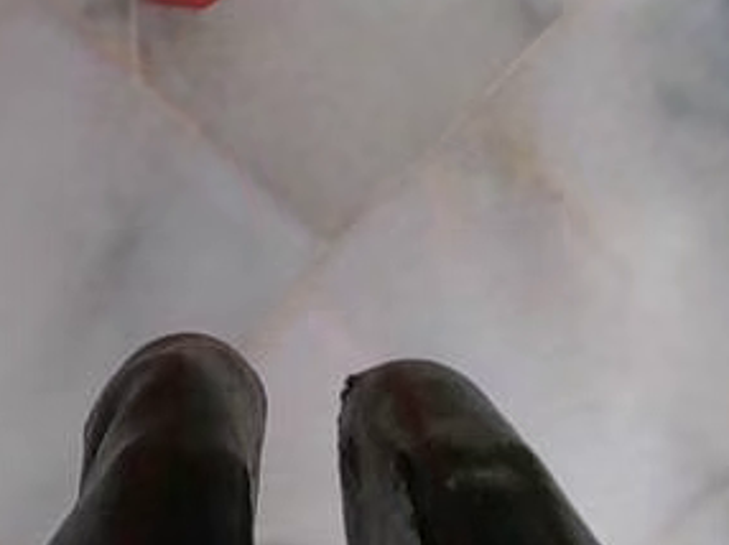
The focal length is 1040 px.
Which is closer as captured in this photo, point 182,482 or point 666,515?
point 182,482

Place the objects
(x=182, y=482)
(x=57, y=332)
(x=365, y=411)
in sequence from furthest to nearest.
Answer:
(x=57, y=332) → (x=365, y=411) → (x=182, y=482)

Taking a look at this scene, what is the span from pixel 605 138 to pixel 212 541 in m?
0.661

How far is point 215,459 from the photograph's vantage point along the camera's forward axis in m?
0.074

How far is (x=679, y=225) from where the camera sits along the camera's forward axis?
2.283ft

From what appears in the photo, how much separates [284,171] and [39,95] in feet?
0.557

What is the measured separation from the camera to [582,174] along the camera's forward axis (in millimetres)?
693

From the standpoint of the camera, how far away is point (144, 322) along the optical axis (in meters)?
0.653

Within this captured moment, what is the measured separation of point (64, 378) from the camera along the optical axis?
643mm

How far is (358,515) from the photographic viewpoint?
8.8 centimetres

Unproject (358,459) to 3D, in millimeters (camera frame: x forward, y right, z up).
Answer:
(88, -1, -16)

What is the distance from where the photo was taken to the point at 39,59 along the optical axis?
0.666 m

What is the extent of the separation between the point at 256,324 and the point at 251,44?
185mm

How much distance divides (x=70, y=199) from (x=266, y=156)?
132 millimetres

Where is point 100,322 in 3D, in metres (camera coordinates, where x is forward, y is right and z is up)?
(0.650, -0.173, -0.031)

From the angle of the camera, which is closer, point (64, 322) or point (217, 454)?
point (217, 454)

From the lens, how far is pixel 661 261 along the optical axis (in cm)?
69.2

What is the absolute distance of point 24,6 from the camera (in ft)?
2.196

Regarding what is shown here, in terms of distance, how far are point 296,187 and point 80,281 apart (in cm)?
15.4

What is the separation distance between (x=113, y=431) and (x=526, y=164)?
628 millimetres

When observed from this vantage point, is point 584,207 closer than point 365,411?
No

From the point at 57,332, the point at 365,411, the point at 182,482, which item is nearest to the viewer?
the point at 182,482

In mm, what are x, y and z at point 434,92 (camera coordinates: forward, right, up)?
(689, 42, 117)
